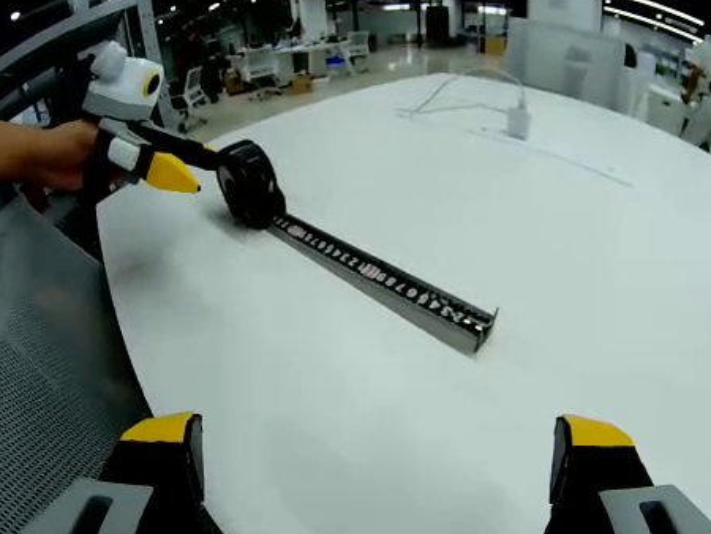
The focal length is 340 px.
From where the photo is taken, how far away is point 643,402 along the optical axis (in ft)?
0.463

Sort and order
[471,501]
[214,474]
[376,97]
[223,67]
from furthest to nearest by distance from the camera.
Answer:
[223,67], [376,97], [214,474], [471,501]

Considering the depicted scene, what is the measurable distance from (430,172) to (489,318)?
0.722 feet

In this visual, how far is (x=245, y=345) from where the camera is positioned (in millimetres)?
221

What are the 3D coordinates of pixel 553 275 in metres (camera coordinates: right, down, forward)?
(0.157, 0.008, 0.233)

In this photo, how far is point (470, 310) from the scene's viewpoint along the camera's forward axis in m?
0.212

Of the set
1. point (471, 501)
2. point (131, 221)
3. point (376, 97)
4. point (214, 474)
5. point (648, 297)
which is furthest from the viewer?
point (376, 97)

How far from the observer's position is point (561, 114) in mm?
522

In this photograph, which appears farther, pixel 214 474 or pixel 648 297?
pixel 648 297

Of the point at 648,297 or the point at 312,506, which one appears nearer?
the point at 312,506

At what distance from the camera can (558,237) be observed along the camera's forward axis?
266 mm

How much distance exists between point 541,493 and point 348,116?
0.603 metres

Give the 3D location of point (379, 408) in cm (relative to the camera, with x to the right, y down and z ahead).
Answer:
(1.3, 8.1, 17.9)

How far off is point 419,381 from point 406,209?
0.599 feet

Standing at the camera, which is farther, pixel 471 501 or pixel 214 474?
pixel 214 474

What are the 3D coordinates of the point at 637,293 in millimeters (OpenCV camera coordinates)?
(231, 25, 203)

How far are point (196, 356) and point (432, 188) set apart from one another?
0.278m

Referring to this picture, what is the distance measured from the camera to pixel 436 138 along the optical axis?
0.447m

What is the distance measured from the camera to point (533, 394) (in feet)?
0.550

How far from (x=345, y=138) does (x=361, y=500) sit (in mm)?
463

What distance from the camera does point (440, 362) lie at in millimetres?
196

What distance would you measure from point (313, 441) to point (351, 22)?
620.8 cm

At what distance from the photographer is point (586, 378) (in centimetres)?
16.6
